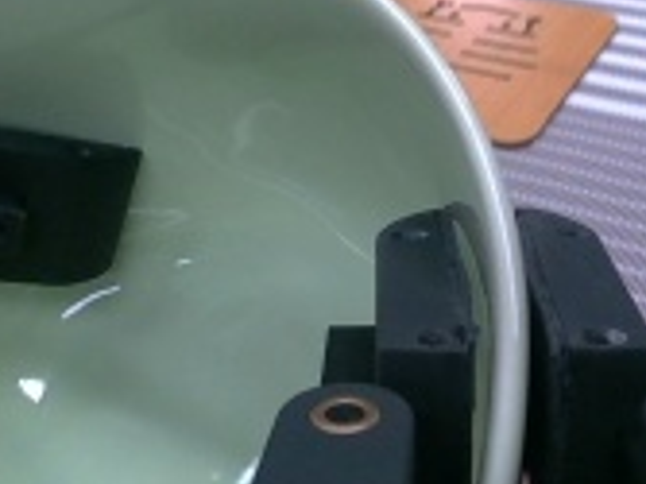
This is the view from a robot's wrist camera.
Operator: Please tell me the depth of the spot at 307,98 as seen from the camera.
Robot: Approximately 0.124 meters.
Operator: Does the camera see the spot at 624,253 at a greater distance than the spot at 222,253?
Robot: Yes.
Operator: So how far away from us is the spot at 63,5 in this picture?
Robot: Approximately 0.123 meters.
Operator: I need to know: is the spot at 288,63 over 0.05 meters from the camera?
Robot: Yes.
Operator: How far off is the spot at 36,102 from whoever took this picture?
Robot: Approximately 0.134 meters.
Operator: What depth does the camera see the spot at 75,369 at?
Robot: Approximately 0.154 meters.
Operator: Give the 3D distance separating the spot at 75,369 and the spot at 63,5.
Robot: Approximately 0.064 meters.
